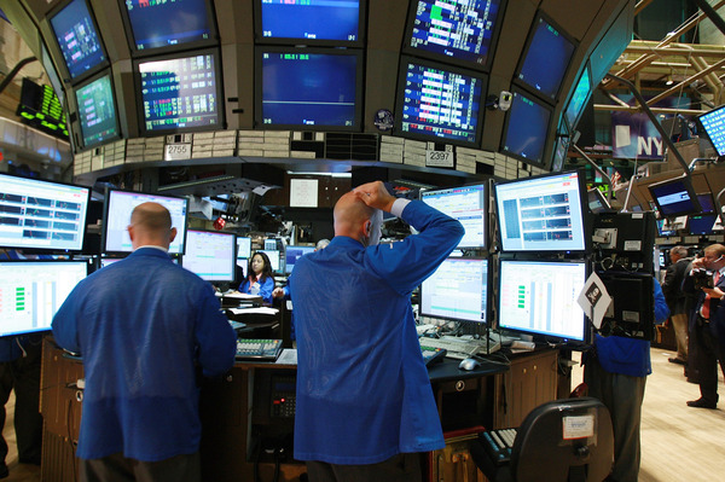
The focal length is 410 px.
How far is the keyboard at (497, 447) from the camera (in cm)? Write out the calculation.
Endpoints: (478, 438), (515, 438)
Actual size ≈ 15.3 cm
Apparent size = 515 - 478 = 37 px
Distance = focal length * actual size / apparent size = 410 * 15.3 / 37 = 169.5 cm
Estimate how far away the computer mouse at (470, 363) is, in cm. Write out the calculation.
Endpoints: (459, 364), (480, 364)
Actual size ≈ 9.6 cm
Apparent size = 480 - 459 = 21 px
Distance = focal length * actual size / apparent size = 410 * 9.6 / 21 = 187.4 cm
